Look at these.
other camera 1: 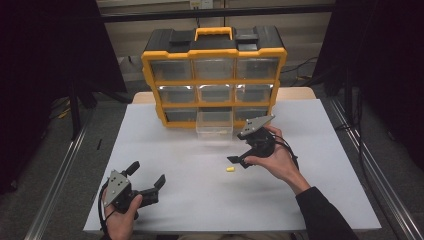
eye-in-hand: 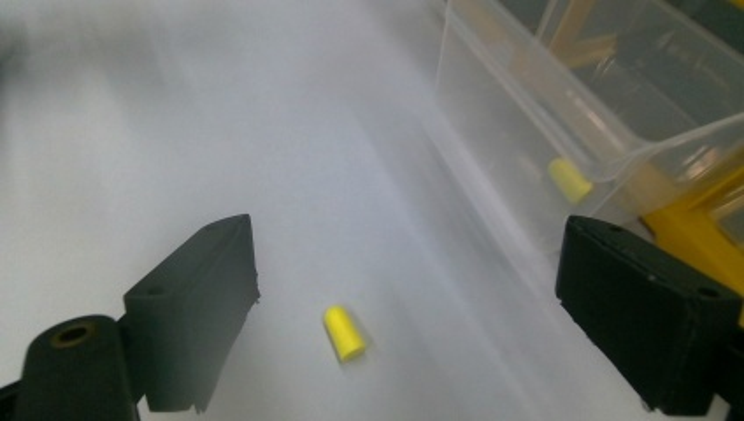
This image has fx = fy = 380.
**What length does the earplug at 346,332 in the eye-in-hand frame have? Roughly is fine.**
26 mm

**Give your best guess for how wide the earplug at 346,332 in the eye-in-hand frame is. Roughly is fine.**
13 mm

